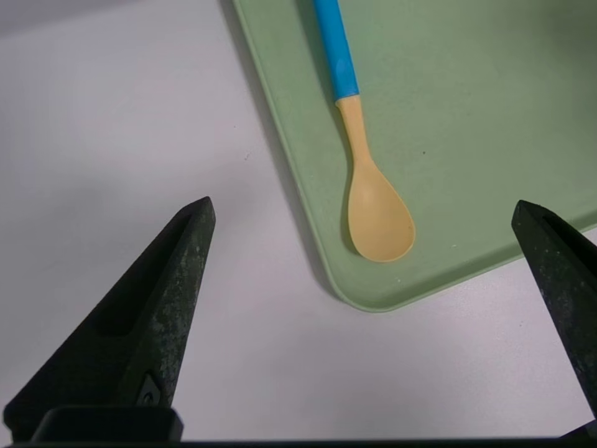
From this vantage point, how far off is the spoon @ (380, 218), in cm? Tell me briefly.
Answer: Around 24.8 centimeters.
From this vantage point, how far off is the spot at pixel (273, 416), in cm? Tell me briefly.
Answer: Around 25.3 centimeters.
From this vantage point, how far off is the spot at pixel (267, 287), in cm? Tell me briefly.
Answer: Around 25.2 centimeters.
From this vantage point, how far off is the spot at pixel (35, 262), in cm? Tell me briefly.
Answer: Around 24.0 centimeters.
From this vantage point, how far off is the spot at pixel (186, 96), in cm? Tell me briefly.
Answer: Around 24.7 centimeters.
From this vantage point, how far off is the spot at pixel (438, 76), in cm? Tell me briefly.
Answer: Around 25.9 centimeters.
